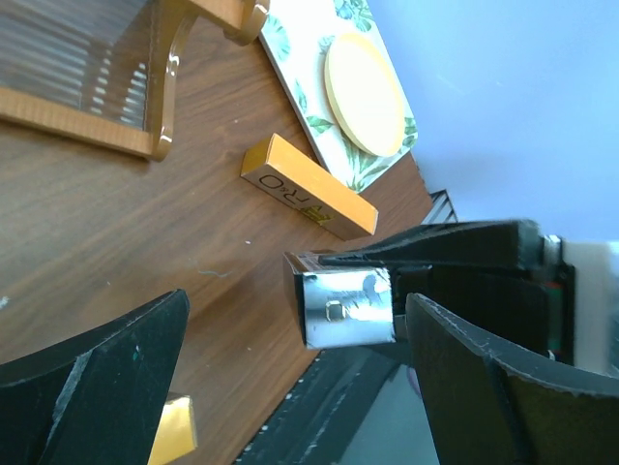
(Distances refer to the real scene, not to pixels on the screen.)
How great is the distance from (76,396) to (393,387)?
0.522 meters

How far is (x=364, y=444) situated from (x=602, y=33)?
0.660 meters

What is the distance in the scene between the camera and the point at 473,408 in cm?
8.5

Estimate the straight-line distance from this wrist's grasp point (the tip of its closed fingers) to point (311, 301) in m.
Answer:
0.046

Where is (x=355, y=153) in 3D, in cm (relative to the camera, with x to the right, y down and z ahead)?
(6.0, -12.5, 57.4)

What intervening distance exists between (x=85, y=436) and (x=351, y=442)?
0.441 m

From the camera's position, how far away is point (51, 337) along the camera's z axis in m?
0.269

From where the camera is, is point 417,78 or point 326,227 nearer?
point 326,227

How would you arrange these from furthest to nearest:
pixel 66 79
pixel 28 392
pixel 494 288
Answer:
pixel 66 79, pixel 494 288, pixel 28 392

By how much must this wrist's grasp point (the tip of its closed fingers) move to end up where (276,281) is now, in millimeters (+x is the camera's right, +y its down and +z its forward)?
(-37, 27, 281)

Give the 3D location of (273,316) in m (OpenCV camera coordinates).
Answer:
(-0.047, 0.089, 0.417)

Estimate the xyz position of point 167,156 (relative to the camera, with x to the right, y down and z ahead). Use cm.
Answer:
(-14.2, -7.6, 36.0)

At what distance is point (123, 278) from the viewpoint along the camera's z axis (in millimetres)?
312

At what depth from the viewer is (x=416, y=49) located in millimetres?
684

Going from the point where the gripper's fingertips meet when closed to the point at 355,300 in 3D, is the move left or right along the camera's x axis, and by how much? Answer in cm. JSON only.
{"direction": "right", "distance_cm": 2.9}

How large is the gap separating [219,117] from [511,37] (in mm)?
496

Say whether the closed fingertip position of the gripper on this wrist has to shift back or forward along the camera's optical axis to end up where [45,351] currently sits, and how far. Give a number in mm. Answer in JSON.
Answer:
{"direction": "back", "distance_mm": 64}

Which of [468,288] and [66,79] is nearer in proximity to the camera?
[468,288]

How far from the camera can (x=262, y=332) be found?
40.3cm

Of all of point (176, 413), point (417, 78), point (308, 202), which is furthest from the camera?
point (417, 78)

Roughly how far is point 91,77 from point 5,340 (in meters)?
0.216

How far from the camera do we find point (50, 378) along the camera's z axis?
7.0cm

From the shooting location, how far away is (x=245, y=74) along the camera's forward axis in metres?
0.451

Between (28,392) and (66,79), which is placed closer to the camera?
(28,392)

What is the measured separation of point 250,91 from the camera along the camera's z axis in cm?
45.3

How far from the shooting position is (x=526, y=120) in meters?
0.642

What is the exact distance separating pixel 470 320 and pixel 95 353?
0.179 metres
